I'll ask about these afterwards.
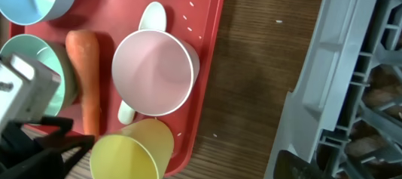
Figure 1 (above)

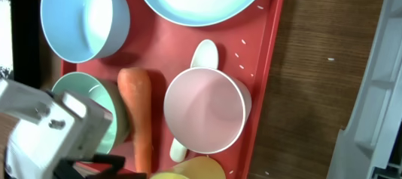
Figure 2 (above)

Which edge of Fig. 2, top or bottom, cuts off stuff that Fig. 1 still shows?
bottom
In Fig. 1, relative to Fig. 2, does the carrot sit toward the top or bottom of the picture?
top
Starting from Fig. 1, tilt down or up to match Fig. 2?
up
